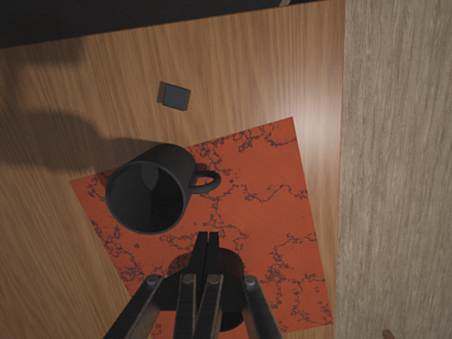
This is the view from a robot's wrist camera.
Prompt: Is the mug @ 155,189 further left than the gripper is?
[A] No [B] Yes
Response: [B]

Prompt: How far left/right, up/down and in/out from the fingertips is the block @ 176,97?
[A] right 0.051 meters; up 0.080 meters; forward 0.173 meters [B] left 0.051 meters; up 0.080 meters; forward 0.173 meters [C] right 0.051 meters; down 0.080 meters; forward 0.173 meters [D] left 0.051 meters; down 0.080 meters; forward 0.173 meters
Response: [B]

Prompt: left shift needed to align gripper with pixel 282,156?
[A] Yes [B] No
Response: [B]

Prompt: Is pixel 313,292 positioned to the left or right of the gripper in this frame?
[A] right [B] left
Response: [A]

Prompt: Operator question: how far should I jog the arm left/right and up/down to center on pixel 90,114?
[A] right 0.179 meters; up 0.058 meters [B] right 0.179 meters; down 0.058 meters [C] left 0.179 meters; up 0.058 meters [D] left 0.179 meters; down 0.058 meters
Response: [C]

